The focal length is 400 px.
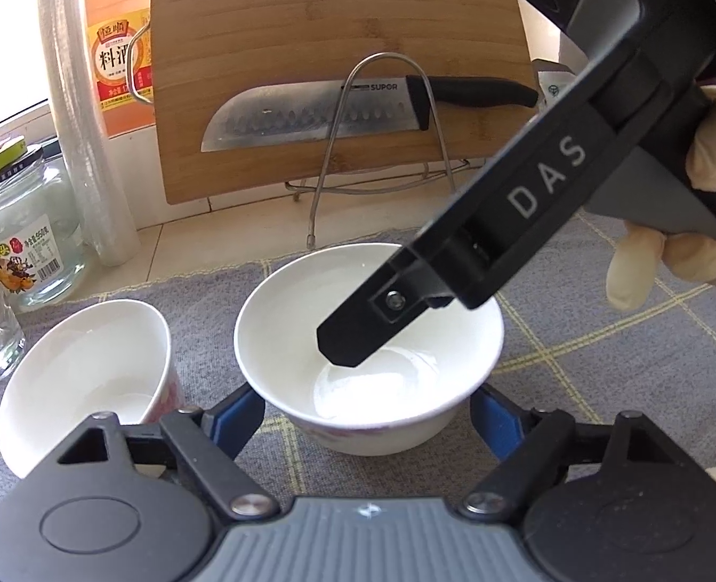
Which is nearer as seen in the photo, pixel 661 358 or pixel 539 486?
pixel 539 486

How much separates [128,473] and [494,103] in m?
0.37

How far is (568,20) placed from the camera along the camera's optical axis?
0.392 ft

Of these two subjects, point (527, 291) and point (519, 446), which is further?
point (527, 291)

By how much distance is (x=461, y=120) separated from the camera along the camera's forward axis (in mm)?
326

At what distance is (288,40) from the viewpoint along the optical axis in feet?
0.92

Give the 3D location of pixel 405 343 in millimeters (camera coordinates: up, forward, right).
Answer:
(-25, 185, 23)

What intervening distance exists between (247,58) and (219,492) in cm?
31.8

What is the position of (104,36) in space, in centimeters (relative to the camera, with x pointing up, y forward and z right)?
(24.8, 26.7, -25.1)

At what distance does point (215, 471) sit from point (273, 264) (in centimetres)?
24.9

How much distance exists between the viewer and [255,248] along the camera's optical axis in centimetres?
33.5

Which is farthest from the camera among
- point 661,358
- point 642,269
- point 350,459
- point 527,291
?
point 527,291

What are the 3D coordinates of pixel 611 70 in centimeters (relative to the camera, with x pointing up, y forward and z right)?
(4.7, 6.1, 5.3)

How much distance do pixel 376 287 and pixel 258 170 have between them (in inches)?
9.38

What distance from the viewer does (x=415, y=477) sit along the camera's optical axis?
168mm

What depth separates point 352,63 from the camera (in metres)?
0.29

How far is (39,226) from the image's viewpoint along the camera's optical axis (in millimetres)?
260

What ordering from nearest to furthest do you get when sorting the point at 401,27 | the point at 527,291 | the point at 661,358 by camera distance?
the point at 661,358
the point at 527,291
the point at 401,27

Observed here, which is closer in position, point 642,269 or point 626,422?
point 626,422

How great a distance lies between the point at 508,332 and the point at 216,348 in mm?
185

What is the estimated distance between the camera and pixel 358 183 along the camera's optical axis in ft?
1.36

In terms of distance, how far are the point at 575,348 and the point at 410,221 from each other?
0.611 feet

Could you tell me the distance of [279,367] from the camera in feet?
0.54
